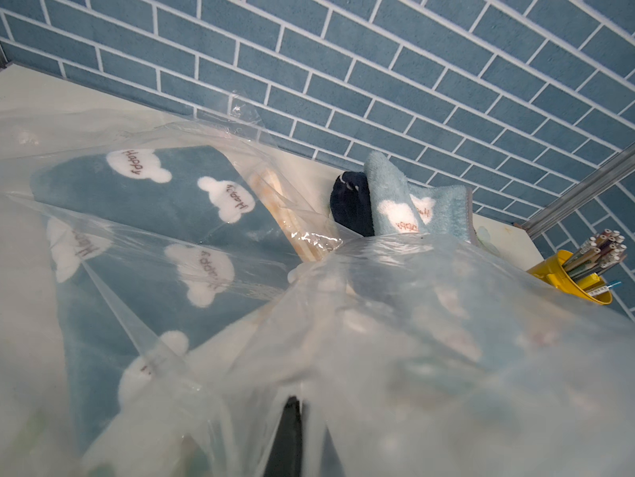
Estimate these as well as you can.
Give the depth of the surface at (22, 450) relative to the camera. Report lengths in inches. Round it. Number only.
Answer: 7
what is distance of the surface at (254, 41) to the camera
Report lengths in inches. Round it. Number only.
Answer: 17
What's the distance to the surface at (364, 45) from the camera position? Report lengths in inches. Round it. Number only.
Answer: 17
Of the surface at (102, 202) and the surface at (365, 88), which has the smaller depth?
Answer: surface at (102, 202)
Looking at this photo, what's the depth of the surface at (0, 364)? Report lengths in inches. Round it. Number only.
Answer: 8
